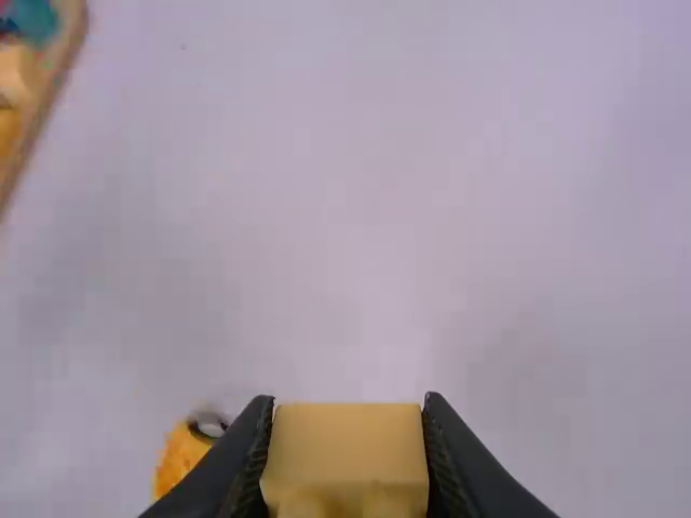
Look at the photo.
Which one is closer to the lens, the spot at pixel (623, 146) or the spot at pixel (99, 348), in this image? The spot at pixel (623, 146).
Say how far the yellow block at (346, 445) is from the spot at pixel (621, 200). 8.3 inches.
What's the 3D distance the spot at pixel (623, 146) to the spot at pixel (530, 218)? 2.4 inches.
What is the range offset of the spot at pixel (530, 218) behind the yellow block at (346, 445)? 5.9 inches.
How far does the spot at pixel (357, 90) lie from the point of view of this shot? 11.0 inches.
